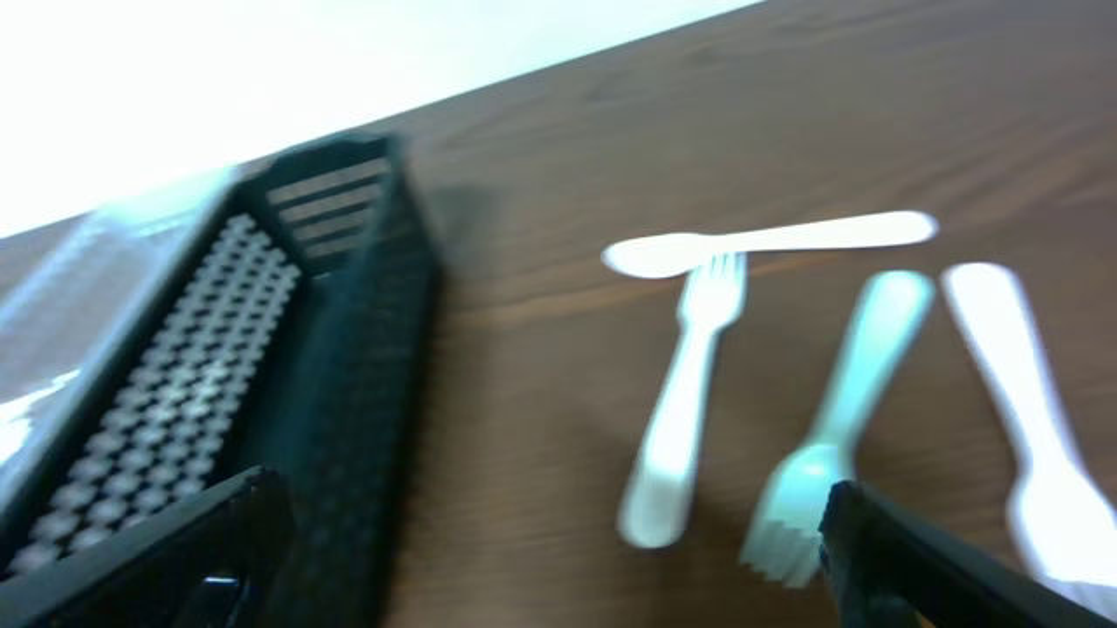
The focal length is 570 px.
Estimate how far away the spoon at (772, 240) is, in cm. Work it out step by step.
Real size ≈ 17.2 cm
Opposite edges: (606, 263), (933, 218)
Size in pixels = √((933 − 606)² + (263 − 218)²) = 330 px
Depth = focal length × real size ÷ size in pixels = 570 × 17.2 ÷ 330 = 29.7 cm
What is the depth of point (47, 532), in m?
0.217
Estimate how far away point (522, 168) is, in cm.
43.8
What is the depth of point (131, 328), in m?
0.271
